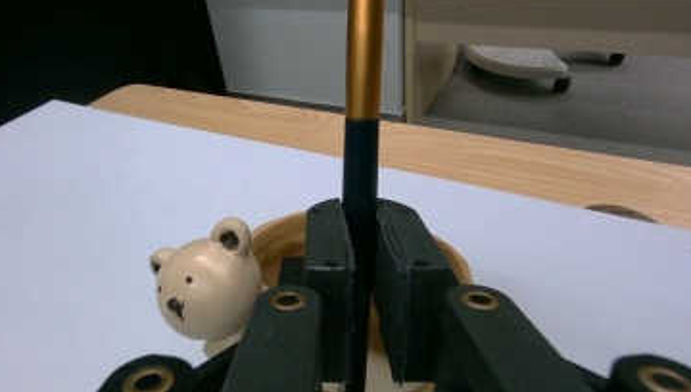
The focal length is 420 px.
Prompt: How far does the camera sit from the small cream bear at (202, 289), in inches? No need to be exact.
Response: 4 in

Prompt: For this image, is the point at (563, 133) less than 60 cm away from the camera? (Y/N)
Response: N

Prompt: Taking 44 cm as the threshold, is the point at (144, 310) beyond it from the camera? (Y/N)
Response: N

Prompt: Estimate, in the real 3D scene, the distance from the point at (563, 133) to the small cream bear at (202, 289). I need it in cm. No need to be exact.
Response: 154 cm

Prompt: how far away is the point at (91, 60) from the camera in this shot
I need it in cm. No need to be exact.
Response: 114 cm

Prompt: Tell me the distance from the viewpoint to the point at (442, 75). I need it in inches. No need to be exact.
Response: 67 in

